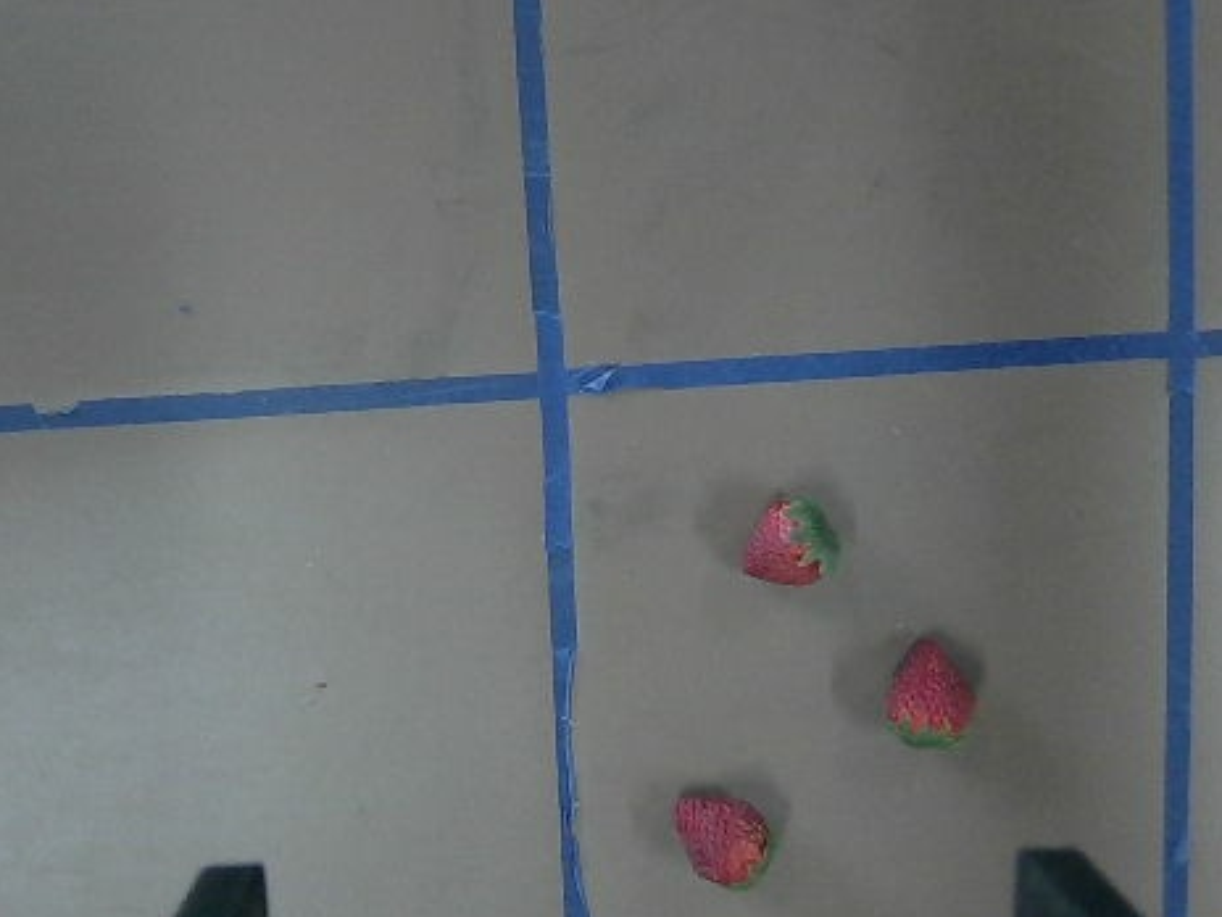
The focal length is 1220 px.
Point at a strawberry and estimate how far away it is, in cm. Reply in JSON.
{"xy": [791, 546], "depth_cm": 43.4}
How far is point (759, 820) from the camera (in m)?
0.458
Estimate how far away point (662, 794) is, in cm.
47.4
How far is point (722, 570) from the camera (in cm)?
46.3
